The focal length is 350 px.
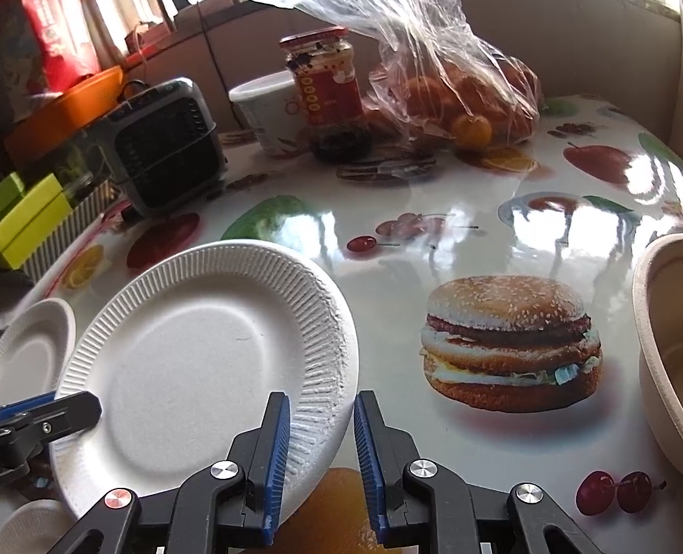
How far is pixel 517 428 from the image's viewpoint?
4.80 inches

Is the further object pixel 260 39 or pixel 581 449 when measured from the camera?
pixel 260 39

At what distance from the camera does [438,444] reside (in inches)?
4.95

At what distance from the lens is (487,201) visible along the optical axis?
9.50 inches

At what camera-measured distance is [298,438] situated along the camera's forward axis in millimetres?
116

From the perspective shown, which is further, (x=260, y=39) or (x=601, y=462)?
(x=260, y=39)

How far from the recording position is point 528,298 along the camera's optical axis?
170 millimetres

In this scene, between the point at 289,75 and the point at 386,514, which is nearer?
the point at 386,514

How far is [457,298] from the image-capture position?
0.180m

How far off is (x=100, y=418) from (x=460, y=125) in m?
0.352

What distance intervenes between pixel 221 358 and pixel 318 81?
0.837ft

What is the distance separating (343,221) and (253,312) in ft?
0.367

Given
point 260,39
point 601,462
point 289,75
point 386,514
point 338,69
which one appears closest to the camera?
point 386,514

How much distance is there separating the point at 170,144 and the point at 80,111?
1.067 feet

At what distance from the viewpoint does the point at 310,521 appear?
0.112 meters

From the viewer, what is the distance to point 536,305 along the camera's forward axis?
0.165m

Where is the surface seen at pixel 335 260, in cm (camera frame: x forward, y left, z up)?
(22.4, 0.4, 1.0)

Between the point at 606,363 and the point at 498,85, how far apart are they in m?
0.272

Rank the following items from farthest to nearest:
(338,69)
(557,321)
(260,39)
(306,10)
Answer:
(260,39)
(306,10)
(338,69)
(557,321)

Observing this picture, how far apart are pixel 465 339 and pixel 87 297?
318mm

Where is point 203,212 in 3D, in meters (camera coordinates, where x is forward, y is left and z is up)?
(0.324, 0.134, 0.066)

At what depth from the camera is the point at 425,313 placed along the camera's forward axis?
0.177m

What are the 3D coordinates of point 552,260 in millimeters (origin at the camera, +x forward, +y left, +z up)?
(185, -127, 13)
